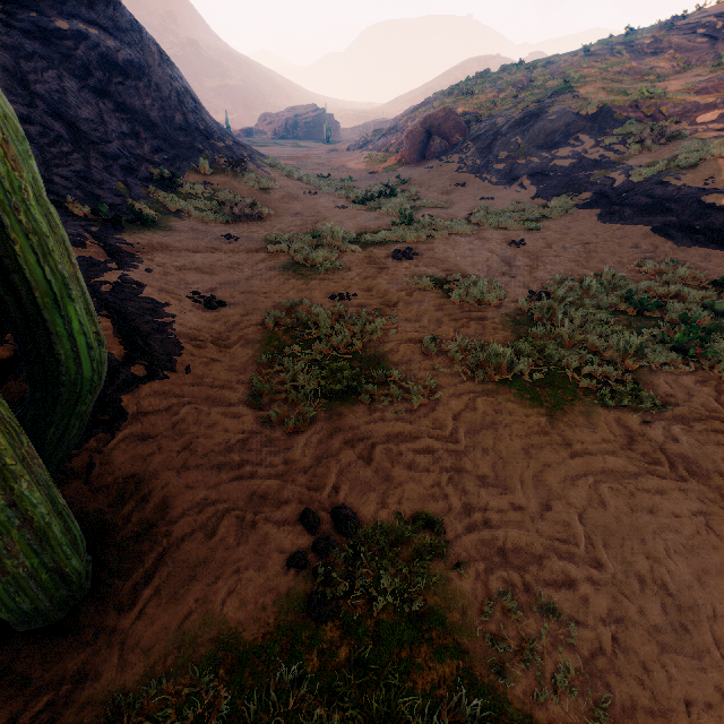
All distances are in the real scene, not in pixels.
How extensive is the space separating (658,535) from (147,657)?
357cm

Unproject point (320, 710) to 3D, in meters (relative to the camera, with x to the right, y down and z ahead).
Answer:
(-0.21, 1.81, 1.88)

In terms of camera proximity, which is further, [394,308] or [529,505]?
[394,308]

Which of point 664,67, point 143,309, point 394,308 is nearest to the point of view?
point 143,309

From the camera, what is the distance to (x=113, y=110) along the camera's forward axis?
11.7 m

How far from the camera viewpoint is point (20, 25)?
1043 centimetres

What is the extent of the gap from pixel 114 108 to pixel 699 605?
17098mm

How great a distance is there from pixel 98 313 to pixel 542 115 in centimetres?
2095

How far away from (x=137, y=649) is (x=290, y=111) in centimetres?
7747

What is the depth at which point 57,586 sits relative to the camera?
5.44 feet

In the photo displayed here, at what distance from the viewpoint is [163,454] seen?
317 cm

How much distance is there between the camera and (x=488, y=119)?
20844mm

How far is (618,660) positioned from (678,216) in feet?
36.0

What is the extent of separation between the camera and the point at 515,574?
251cm

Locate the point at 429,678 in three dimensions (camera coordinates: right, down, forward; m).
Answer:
(0.38, 1.77, 2.02)

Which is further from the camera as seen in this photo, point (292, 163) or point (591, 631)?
point (292, 163)

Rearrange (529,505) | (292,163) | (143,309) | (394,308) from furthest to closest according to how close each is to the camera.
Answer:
1. (292,163)
2. (394,308)
3. (143,309)
4. (529,505)

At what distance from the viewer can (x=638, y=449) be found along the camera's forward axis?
3.51m

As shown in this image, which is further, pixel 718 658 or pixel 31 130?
pixel 31 130

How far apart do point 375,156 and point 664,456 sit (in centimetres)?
2624

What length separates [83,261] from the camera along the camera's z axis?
545 cm

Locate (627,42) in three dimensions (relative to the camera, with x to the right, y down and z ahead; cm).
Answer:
(1668, -2010, 2277)

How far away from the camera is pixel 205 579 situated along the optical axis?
2.40 metres
